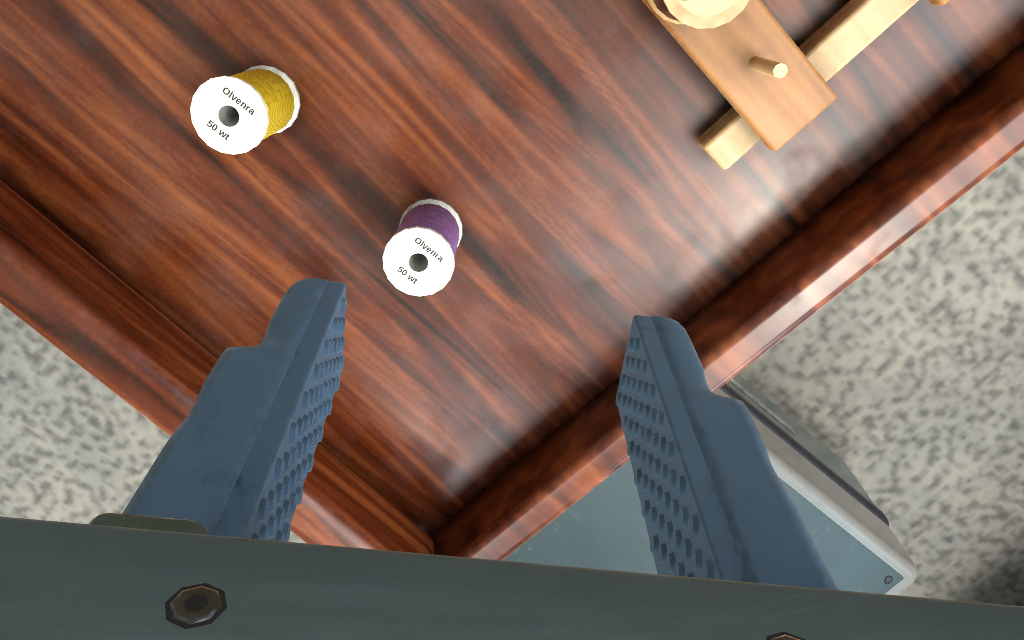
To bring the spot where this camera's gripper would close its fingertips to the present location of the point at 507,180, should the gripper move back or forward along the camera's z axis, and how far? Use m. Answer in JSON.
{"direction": "forward", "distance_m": 0.204}

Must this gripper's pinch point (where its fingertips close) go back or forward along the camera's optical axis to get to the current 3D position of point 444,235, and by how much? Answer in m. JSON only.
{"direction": "forward", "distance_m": 0.172}

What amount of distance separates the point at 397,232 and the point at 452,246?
0.91 inches

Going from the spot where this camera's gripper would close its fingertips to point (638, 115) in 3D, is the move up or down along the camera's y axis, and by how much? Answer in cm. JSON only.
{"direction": "up", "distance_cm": 9.3}

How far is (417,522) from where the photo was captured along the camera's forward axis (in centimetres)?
43.7

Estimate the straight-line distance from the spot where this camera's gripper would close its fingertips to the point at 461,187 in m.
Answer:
0.216

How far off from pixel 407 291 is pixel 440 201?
55mm

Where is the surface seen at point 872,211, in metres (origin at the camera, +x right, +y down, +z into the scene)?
(0.149, -0.045, 0.339)

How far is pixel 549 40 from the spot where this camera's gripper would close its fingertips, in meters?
0.220

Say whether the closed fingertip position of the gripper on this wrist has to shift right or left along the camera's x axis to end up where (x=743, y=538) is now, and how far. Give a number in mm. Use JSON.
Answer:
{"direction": "right", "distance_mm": 34}

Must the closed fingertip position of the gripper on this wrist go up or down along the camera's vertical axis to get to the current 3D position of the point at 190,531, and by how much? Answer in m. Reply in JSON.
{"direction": "down", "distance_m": 0.018}

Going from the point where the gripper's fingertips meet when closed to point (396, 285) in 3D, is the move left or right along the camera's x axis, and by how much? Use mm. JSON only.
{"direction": "left", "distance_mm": 42}

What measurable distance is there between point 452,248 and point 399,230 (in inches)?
0.90

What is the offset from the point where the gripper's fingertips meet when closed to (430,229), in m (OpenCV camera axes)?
(-0.027, -0.040, 0.163)

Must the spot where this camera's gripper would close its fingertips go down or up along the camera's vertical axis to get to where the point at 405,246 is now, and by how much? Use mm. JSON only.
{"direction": "up", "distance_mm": 34}

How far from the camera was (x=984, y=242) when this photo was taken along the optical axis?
3.467 ft

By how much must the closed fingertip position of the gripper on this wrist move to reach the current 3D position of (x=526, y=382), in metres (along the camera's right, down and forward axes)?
(0.012, 0.026, 0.242)

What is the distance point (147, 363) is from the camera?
34.7 cm

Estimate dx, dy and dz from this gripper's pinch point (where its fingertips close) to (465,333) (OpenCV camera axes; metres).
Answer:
(-0.017, 0.002, 0.232)

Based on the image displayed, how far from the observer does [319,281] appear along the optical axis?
0.154 meters
